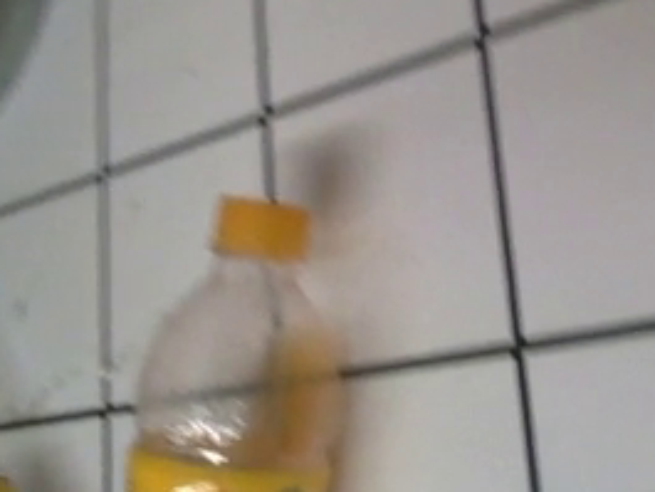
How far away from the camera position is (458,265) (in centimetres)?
30.9

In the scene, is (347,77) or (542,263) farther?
(347,77)

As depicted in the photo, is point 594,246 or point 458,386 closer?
point 594,246

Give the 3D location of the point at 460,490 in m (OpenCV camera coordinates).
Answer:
(0.041, 0.074, 0.301)

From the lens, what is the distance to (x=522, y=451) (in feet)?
0.943

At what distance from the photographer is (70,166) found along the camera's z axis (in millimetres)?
458

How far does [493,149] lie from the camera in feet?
0.995

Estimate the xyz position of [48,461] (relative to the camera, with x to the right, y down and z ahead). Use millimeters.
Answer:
(-116, 90, 445)

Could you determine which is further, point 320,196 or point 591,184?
point 320,196

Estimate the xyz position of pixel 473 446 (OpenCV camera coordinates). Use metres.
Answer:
(0.045, 0.061, 0.299)

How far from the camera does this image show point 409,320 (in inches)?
12.61

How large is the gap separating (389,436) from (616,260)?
98 mm

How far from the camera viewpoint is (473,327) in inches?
11.92

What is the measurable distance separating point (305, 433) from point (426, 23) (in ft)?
0.457

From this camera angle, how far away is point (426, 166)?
1.054ft

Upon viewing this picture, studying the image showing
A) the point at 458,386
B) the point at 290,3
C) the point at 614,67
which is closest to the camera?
the point at 614,67

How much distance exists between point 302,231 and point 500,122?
0.236ft

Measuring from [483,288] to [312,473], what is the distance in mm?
76

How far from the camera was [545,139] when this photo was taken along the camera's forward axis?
11.44 inches

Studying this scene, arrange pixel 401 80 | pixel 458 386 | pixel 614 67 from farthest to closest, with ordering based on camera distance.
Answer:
1. pixel 401 80
2. pixel 458 386
3. pixel 614 67

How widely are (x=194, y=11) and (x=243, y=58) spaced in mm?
40

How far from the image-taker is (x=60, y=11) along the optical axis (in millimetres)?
478

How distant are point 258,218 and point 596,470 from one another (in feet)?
0.417
